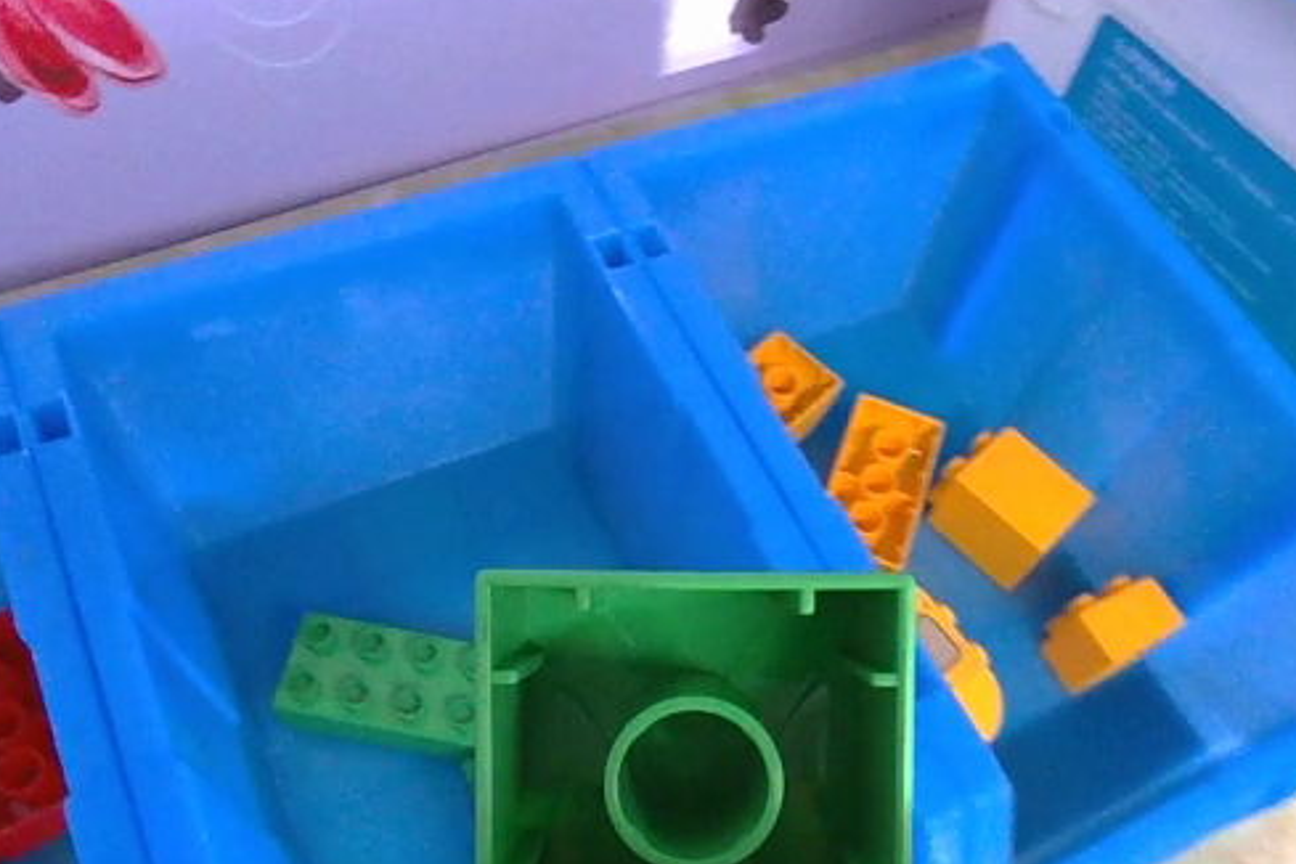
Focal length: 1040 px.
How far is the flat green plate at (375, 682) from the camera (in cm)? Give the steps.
Real span: about 3.4 cm
Edge pixels: (370, 738), (390, 626)
Apparent span = sqrt((390 - 370)^2 + (738 - 626)^2) = 114 px
Distance from the camera = focal length * real span / apparent span = 1040 * 3.4 / 114 = 31.0 cm
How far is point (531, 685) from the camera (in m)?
0.09
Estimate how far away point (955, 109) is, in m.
0.33
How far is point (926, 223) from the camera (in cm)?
37.4
